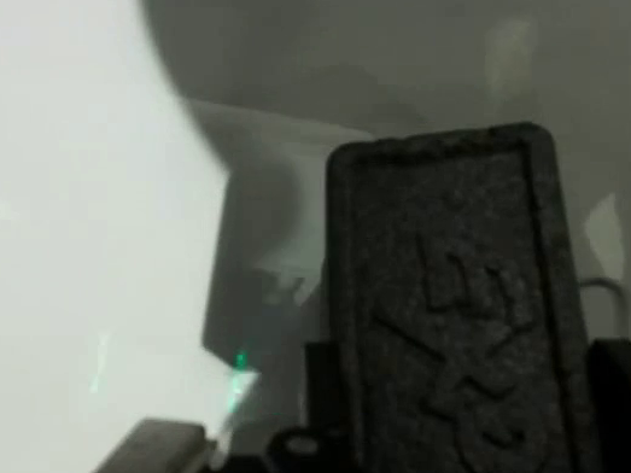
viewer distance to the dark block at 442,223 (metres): 0.18
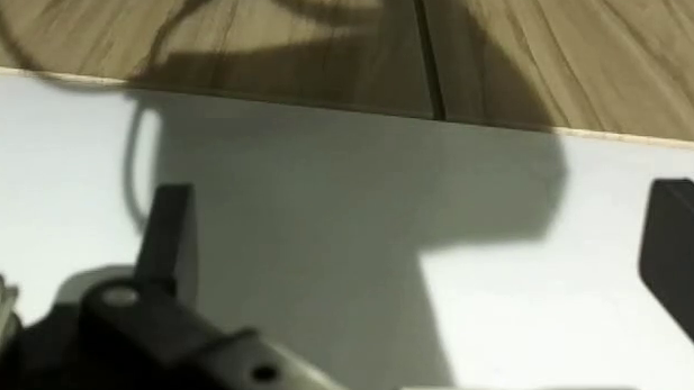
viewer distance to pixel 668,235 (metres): 0.16
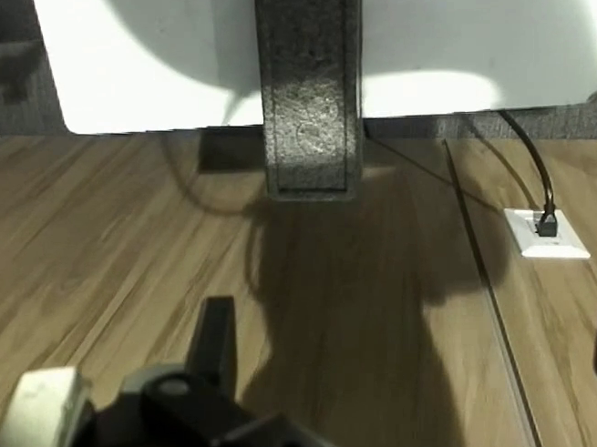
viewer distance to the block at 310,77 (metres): 0.33
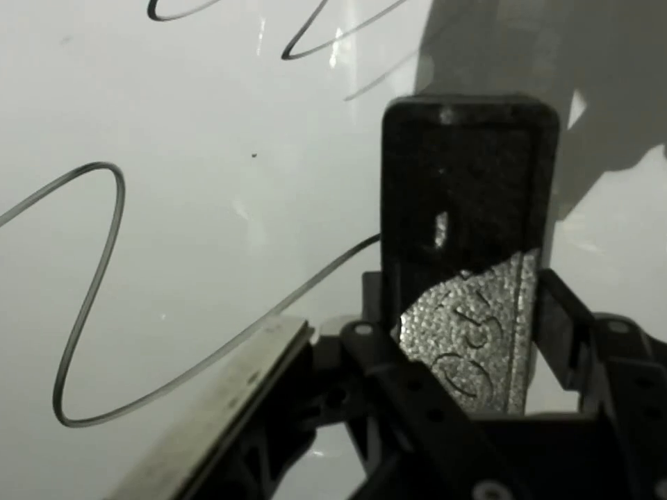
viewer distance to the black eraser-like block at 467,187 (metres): 0.15
